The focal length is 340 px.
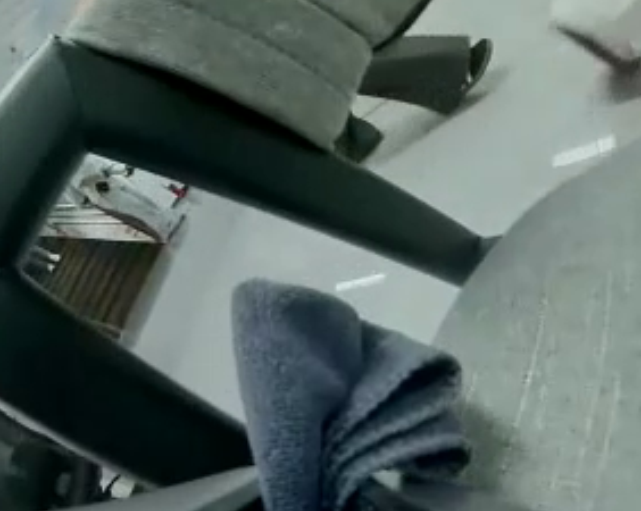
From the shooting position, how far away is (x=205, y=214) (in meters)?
2.413

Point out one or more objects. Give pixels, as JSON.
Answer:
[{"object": "cloth", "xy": [337, 400]}]

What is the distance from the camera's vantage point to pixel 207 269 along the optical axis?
7.617ft

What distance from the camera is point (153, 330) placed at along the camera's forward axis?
80.02 inches

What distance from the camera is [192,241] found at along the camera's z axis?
231.1cm
